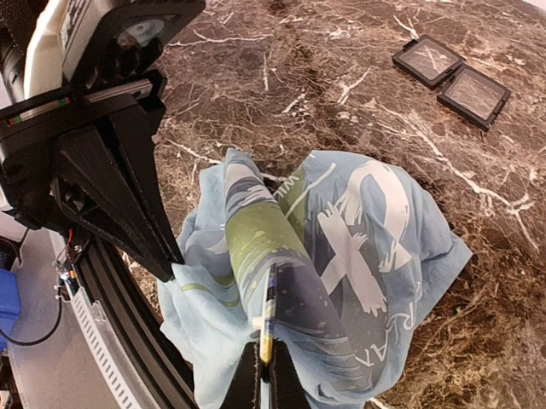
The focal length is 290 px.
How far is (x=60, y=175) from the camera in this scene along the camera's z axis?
0.362 ft

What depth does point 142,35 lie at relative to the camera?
81mm

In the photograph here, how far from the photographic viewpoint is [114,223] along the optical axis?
139mm

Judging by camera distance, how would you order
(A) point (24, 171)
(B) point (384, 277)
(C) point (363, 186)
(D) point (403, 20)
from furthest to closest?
(D) point (403, 20), (C) point (363, 186), (B) point (384, 277), (A) point (24, 171)

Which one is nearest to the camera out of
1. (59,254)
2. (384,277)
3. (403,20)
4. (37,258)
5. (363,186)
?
(384,277)

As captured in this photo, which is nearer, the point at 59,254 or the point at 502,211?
the point at 502,211

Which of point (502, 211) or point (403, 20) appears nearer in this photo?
point (502, 211)

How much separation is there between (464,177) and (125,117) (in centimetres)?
28.6

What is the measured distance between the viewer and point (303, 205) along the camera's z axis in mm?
271

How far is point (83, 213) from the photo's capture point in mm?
136

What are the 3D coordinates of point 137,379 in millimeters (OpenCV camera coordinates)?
(-165, 227, 308)

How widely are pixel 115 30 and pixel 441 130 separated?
305mm

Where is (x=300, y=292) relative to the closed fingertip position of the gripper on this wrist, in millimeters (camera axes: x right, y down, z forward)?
(13, -19, 12)

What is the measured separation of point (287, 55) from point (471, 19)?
0.944 feet

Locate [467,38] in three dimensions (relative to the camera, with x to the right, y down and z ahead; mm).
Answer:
(271, -223, 282)

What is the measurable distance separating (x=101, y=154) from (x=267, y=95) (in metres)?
0.31

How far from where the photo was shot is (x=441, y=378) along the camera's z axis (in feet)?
0.62

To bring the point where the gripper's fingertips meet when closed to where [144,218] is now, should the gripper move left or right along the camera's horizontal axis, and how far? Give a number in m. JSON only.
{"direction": "left", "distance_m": 0.054}

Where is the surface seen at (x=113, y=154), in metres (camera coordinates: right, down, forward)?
(-0.071, -0.024, 0.123)

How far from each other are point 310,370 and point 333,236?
14.2cm

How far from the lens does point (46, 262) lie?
1.616 feet

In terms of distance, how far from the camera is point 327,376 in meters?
0.10

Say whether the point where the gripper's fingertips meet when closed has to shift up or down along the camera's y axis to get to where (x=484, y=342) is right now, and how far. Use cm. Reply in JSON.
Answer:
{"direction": "down", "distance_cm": 6.7}

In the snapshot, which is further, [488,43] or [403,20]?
[403,20]

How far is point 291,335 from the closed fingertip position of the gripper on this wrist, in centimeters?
1.4

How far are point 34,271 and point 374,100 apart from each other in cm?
73.5

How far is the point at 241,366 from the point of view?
0.244 feet
